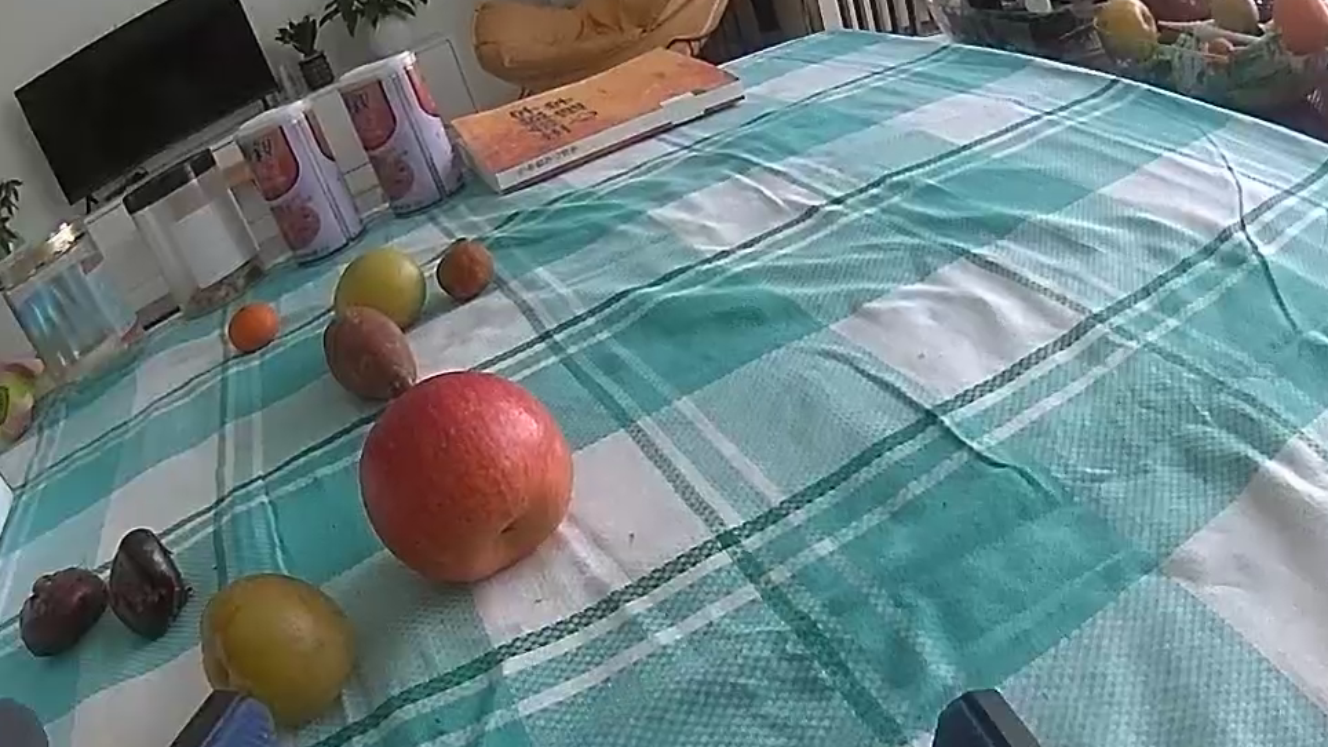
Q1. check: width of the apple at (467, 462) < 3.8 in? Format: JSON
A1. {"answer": true}

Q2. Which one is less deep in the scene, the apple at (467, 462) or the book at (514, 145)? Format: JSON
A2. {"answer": "apple"}

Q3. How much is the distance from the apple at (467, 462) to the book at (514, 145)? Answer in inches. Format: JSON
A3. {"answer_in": 17.1}

